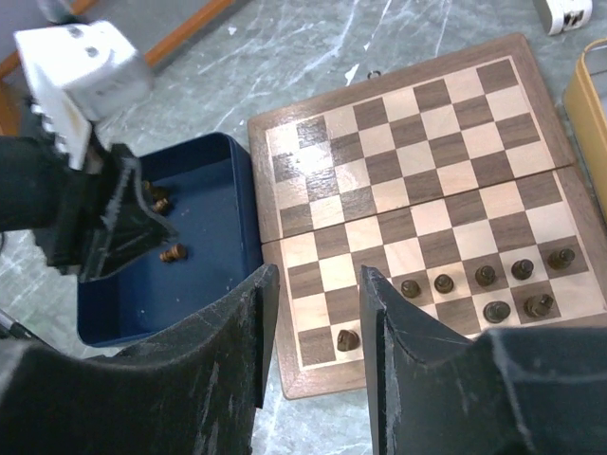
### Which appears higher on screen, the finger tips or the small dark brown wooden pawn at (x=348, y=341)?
In the photo, the finger tips appear higher than the small dark brown wooden pawn at (x=348, y=341).

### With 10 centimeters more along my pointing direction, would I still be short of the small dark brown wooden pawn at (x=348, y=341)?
no

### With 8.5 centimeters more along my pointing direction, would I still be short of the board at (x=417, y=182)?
yes

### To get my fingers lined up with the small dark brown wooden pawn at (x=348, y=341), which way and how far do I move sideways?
1.7 centimeters to the right.

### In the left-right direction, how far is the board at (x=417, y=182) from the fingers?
8.1 centimeters to the right, approximately.

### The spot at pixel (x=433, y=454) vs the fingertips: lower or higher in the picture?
In the picture, the spot at pixel (x=433, y=454) appears lower than the fingertips.

